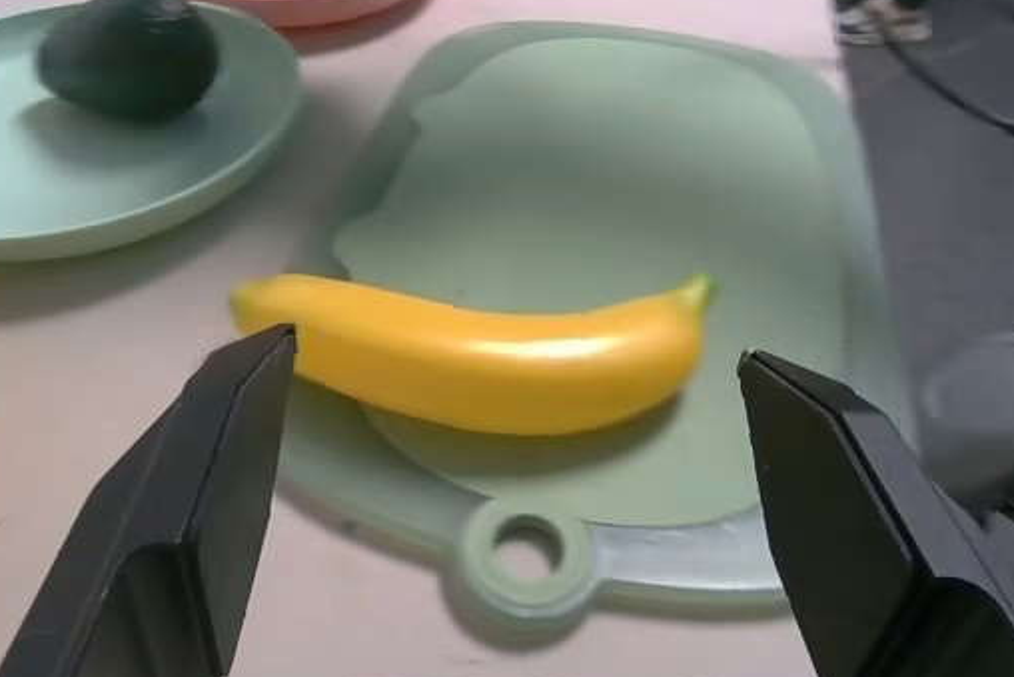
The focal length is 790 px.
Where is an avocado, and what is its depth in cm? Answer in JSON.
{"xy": [130, 56], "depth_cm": 32.7}
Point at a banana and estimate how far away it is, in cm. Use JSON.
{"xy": [456, 366], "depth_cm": 21.3}
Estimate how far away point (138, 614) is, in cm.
7.9
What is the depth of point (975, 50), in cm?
195.3
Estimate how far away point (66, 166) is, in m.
0.337
